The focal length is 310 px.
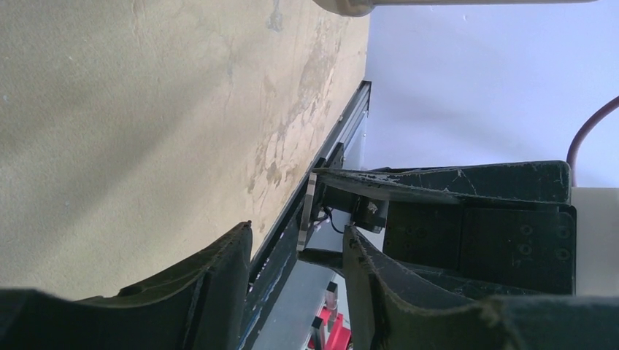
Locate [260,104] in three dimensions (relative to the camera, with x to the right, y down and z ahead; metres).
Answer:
(-0.054, -0.074, 0.315)

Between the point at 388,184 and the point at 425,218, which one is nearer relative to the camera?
the point at 388,184

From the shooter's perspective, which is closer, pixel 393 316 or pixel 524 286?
pixel 393 316

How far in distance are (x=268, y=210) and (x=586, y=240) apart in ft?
1.061

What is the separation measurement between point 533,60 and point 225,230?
1.990 feet

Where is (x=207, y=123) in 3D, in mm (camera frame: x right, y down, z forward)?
(-85, -43, 248)

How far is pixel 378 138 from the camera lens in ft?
2.732

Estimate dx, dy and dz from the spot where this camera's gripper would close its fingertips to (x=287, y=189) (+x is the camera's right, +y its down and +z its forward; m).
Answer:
(-0.030, -0.008, 0.303)

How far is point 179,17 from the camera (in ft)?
0.639

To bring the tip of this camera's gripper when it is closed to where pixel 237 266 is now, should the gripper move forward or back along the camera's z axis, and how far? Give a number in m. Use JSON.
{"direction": "back", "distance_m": 0.033}

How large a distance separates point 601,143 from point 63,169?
0.820 metres

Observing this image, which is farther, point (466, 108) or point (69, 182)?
point (466, 108)

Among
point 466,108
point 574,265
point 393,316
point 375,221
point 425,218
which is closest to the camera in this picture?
point 393,316

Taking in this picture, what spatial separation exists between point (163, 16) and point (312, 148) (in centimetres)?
33.0

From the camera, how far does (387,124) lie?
2.589 ft

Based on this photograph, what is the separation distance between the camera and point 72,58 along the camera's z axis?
5.72 inches

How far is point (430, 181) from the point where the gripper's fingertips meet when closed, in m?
0.072

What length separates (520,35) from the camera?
543mm

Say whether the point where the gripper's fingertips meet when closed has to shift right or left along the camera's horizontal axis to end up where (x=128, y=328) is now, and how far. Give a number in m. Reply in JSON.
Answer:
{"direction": "left", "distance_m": 0.020}

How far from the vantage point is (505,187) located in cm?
15.4

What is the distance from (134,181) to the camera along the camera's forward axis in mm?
198

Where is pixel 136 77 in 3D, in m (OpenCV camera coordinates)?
(-0.102, -0.057, 0.178)

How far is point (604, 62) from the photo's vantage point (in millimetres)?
523

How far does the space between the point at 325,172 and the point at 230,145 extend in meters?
0.153

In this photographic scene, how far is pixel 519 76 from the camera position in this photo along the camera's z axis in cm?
59.0

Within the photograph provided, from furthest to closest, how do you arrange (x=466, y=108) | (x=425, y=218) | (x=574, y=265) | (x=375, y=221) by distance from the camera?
1. (x=466, y=108)
2. (x=375, y=221)
3. (x=425, y=218)
4. (x=574, y=265)

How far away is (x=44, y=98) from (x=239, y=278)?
120 mm
